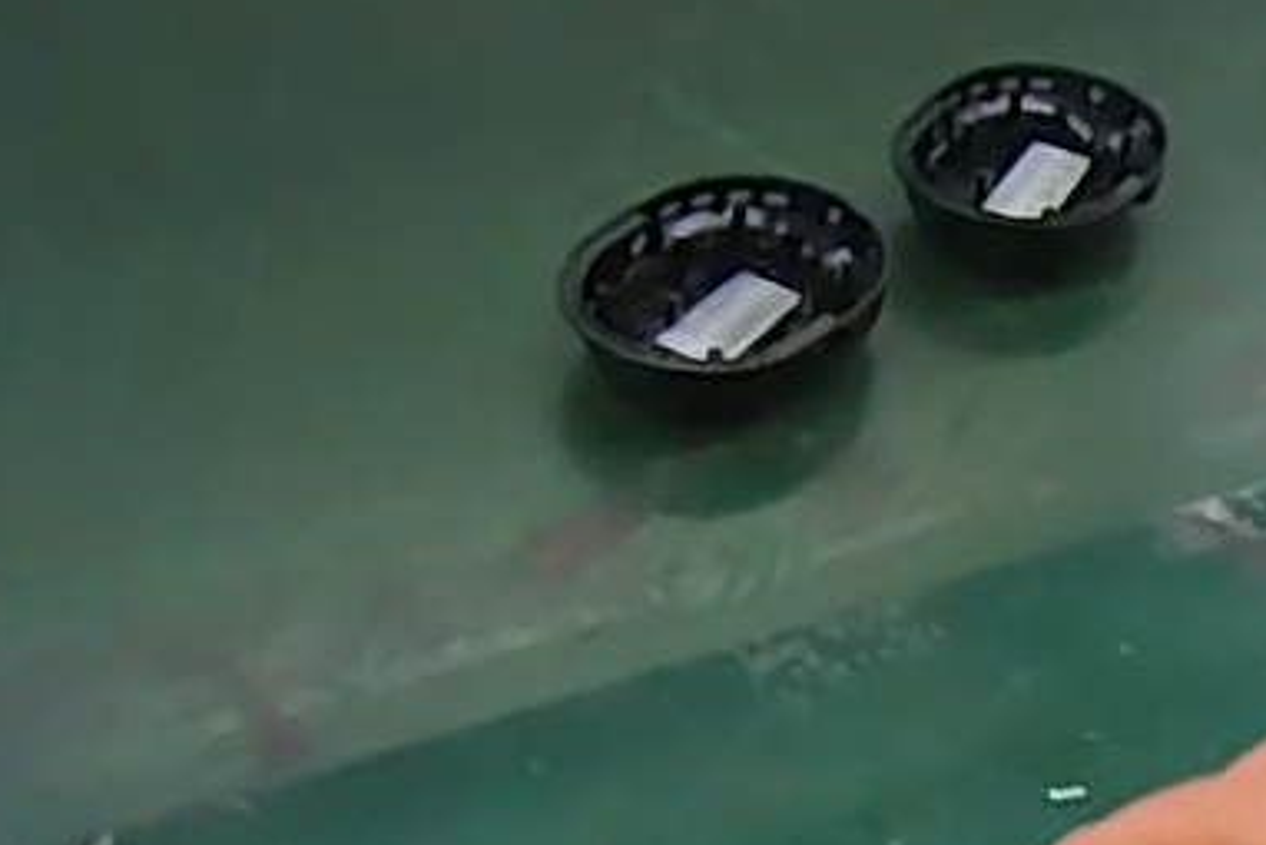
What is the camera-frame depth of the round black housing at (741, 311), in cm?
50.8
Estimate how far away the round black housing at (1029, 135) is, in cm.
57.0
